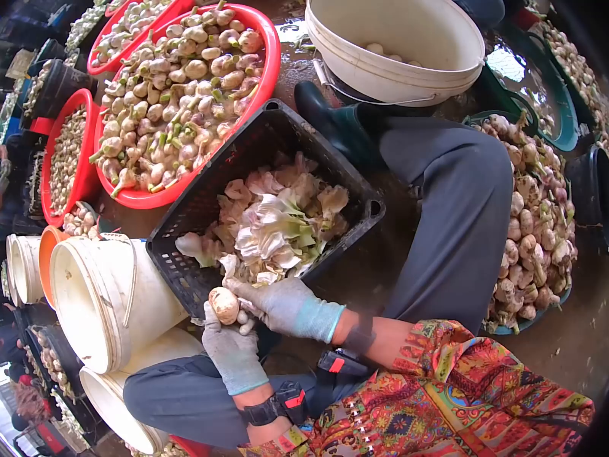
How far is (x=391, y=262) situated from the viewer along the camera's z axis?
1.965ft

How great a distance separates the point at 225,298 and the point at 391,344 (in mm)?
239

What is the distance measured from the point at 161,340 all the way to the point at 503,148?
0.961m

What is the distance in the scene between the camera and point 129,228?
0.715 meters

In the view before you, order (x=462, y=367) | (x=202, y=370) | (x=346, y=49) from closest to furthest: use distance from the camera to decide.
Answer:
(x=462, y=367) → (x=346, y=49) → (x=202, y=370)

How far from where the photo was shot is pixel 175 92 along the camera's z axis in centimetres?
46.8

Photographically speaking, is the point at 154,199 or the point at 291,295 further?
the point at 154,199

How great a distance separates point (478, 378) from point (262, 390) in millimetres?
282

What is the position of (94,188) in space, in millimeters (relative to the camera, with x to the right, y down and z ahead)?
(-1015, -213, 792)

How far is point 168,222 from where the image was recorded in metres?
0.447

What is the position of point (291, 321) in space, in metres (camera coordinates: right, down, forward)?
(-0.016, 0.124, 0.295)

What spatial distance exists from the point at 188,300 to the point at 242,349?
228 mm

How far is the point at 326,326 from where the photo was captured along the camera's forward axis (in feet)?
0.965

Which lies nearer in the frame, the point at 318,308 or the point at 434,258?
the point at 434,258

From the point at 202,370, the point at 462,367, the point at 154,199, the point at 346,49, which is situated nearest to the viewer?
the point at 462,367

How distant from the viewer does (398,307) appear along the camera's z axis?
0.329 meters

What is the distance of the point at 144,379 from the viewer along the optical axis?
26.6 centimetres

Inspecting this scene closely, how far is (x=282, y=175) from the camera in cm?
54.4

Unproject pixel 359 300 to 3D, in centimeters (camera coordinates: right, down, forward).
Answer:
(15.3, 19.3, 60.9)

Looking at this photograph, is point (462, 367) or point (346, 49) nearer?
point (462, 367)

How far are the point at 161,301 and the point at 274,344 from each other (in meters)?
0.307

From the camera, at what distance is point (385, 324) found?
29.6 centimetres

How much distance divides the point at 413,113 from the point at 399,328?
13.98 inches
